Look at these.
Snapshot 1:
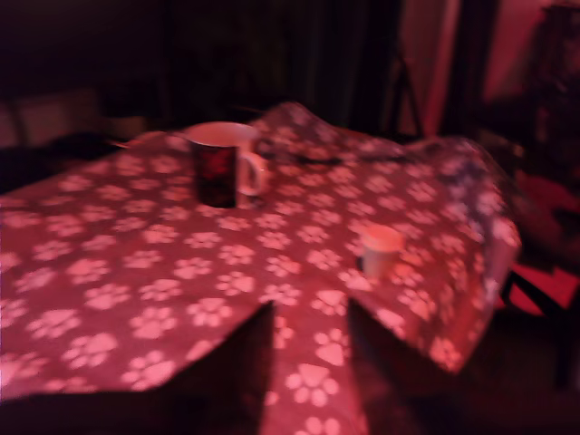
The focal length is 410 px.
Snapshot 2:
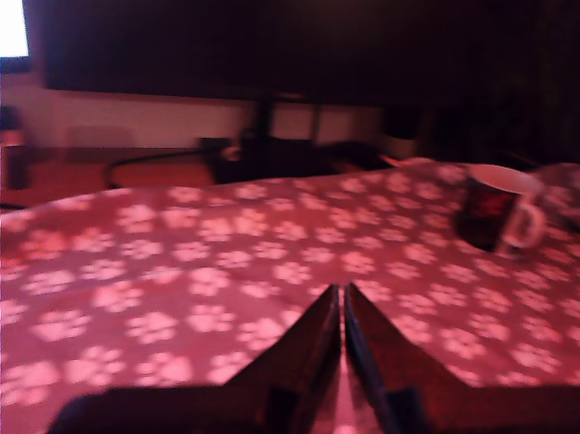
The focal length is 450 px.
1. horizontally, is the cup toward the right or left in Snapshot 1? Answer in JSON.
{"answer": "right"}
